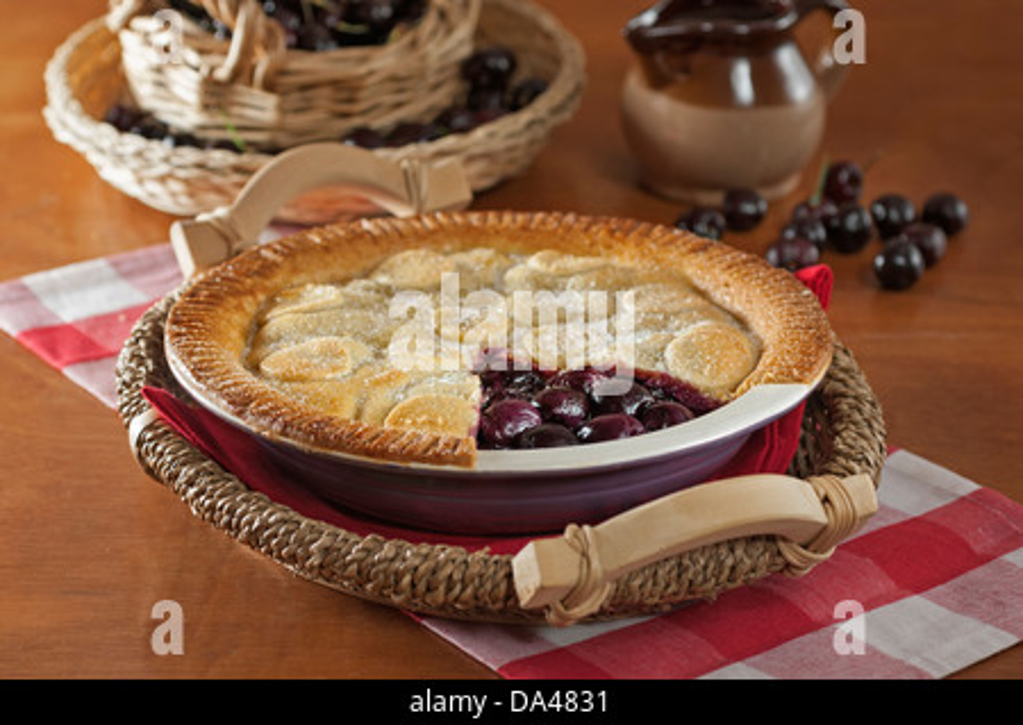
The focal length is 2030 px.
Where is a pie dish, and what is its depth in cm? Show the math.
Location: (437, 403)
Opposite edges: (169, 362), (828, 353)
Apparent size = √((828 - 169)² + (362 - 353)²) = 659 px
Actual size ≈ 27.0 cm
Depth = focal length · actual size / apparent size = 2030 · 27.0 / 659 = 83.2 cm
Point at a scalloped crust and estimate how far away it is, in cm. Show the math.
Location: (376, 239)
Opposite edges: (167, 339), (808, 289)
Apparent size = √((808 - 167)² + (339 - 289)²) = 643 px
Actual size ≈ 27.6 cm
Depth = focal length · actual size / apparent size = 2030 · 27.6 / 643 = 87.1 cm
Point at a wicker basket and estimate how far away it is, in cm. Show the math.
Location: (453, 567)
Opposite edges: (146, 471), (876, 478)
Apparent size = √((876 - 146)² + (478 - 471)²) = 730 px
Actual size ≈ 26.8 cm
Depth = focal length · actual size / apparent size = 2030 · 26.8 / 730 = 74.5 cm
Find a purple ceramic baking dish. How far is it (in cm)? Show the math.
Location: (530, 471)
Opposite edges: (294, 480), (808, 394)
Apparent size = √((808 - 294)² + (480 - 394)²) = 521 px
Actual size ≈ 19.5 cm
Depth = focal length · actual size / apparent size = 2030 · 19.5 / 521 = 76.0 cm
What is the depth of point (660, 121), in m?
1.13
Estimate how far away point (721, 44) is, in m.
1.09
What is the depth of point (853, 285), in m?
1.07
